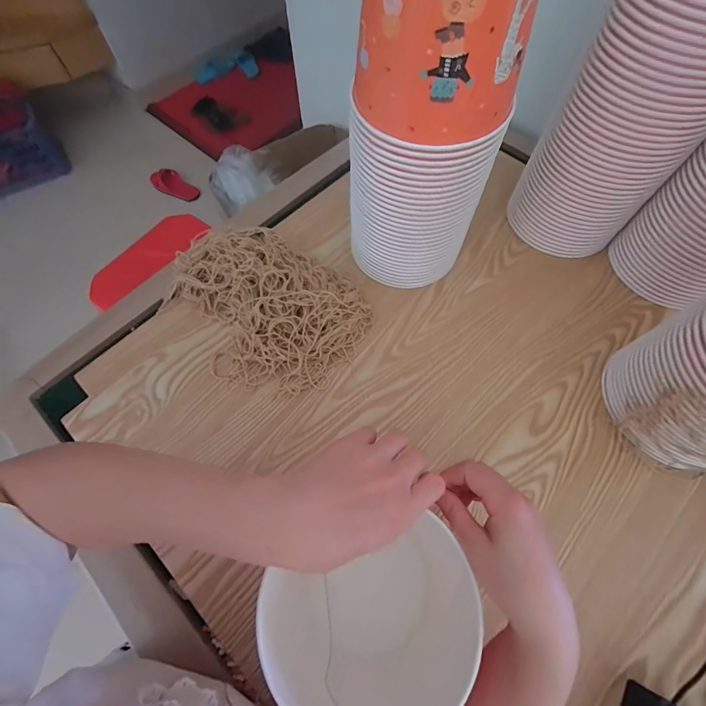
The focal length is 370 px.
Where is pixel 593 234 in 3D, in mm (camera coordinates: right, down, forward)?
(341, -168, 519)

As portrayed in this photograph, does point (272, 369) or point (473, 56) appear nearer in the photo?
point (473, 56)

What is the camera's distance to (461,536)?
278 millimetres

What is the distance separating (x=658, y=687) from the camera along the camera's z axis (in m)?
0.35

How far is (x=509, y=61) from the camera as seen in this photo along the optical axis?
0.961 feet

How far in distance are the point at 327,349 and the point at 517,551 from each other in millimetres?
306

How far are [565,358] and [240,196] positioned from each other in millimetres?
775

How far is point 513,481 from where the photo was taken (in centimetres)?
42.9

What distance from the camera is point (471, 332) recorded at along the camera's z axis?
51.0 cm

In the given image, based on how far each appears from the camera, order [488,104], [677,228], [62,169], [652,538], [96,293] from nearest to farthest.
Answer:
[488,104], [652,538], [677,228], [96,293], [62,169]

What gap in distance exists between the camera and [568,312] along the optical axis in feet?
1.71

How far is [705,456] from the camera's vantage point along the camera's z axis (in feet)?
1.24

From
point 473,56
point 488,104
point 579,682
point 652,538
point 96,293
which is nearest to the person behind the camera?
point 473,56

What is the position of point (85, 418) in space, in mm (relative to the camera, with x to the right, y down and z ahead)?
(-341, 84, 468)

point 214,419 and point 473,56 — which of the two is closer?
point 473,56

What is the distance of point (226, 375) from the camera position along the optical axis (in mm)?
486

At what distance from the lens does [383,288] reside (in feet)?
1.75

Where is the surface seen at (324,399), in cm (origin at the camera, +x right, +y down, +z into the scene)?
(-3.7, 6.0, 47.2)

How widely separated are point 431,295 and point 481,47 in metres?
0.30

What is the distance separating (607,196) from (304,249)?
410mm

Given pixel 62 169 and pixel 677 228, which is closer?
pixel 677 228

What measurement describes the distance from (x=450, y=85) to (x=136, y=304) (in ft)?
1.61

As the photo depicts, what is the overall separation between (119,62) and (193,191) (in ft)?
2.23
